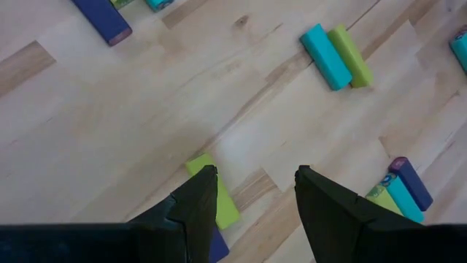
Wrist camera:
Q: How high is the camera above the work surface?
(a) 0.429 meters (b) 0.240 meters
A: b
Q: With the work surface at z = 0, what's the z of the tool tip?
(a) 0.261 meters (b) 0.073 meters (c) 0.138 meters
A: c
